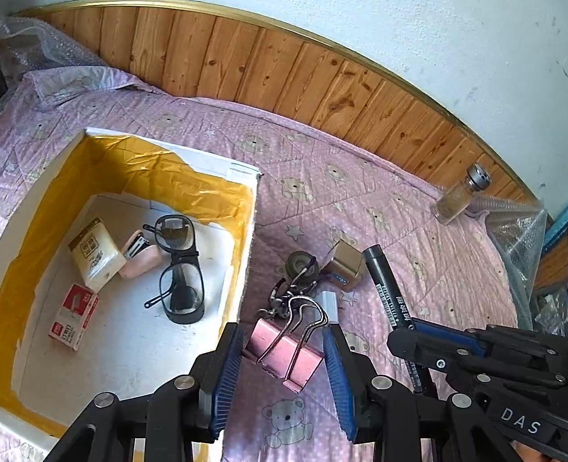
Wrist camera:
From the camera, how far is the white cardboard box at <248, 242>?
23.1 centimeters
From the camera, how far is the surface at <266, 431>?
23.9 centimeters
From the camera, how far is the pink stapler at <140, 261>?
28.2 centimeters
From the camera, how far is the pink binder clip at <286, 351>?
11.8 centimeters
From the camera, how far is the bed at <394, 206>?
58.3 centimeters
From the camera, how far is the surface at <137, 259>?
28.1 centimeters
